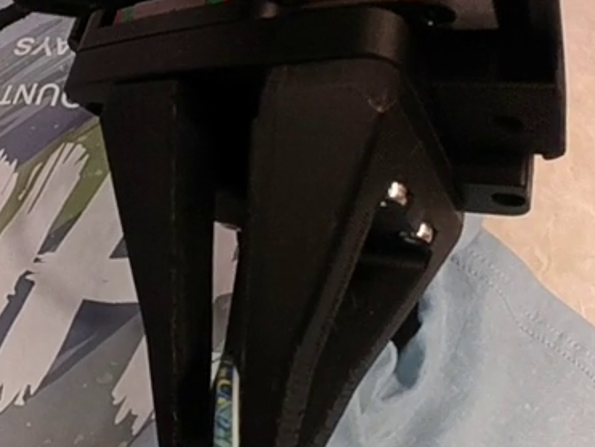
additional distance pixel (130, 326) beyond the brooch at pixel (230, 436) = 4 in
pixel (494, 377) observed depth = 7 in
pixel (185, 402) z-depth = 4 in
